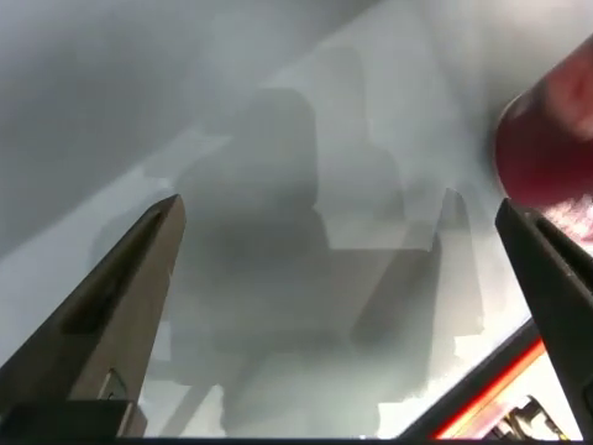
Give an estimate of the distance between pixel <231, 347> and pixel <122, 45>. (Unit: cm) Roughly is fine. Reply in plain English.
Answer: roughly 13 centimeters
Give an estimate of the distance between pixel <562, 142> and pixel <121, 188>. (Unit: cm) Roughly is fine. Reply in plain English.
Answer: roughly 15 centimeters
Give an estimate of the distance between pixel <100, 113> and pixel <423, 236>. (Unit: cm) Roughly is fine. Reply in plain English.
Answer: roughly 14 centimeters
So which is further, pixel <231, 336> or pixel <122, 45>? Reply in plain English.
Answer: Pixel <122, 45>, it's more distant.
checking depth order, pixel <121, 188> or pixel <562, 142> nearer the camera? Reply in plain English.
Answer: It's pixel <562, 142>.
What depth does the camera see pixel <423, 236> at? (Unit: cm) Roughly is fine. Reply in plain English.
Answer: Close to 15 centimeters.
Compute the depth of pixel <100, 113> in camera coordinates. (Unit: cm) Roughly is fine. Reply in plain English.
Answer: It's roughly 17 centimeters from the lens.
how far away is pixel <231, 347> from the camera in this shot
(Unit: cm) Roughly is fine. Reply in plain English.
Answer: The camera is 15 centimeters from pixel <231, 347>.
